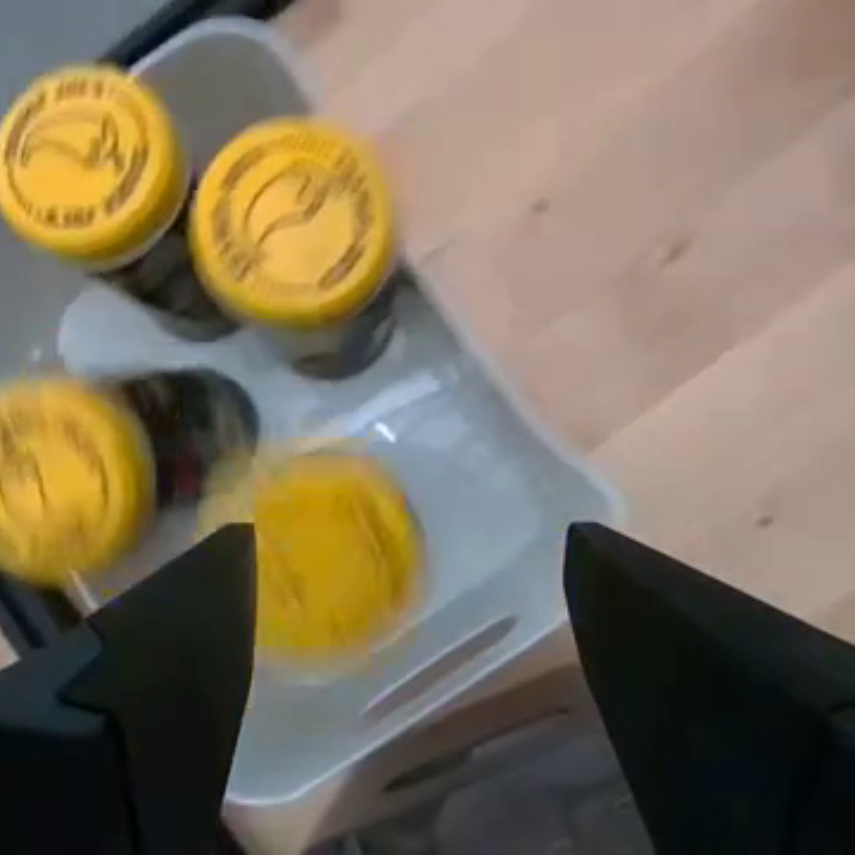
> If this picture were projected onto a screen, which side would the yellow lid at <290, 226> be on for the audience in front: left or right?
Left
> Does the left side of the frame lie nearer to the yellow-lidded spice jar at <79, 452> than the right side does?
Yes
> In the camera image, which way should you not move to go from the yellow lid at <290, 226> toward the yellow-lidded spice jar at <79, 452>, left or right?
Right
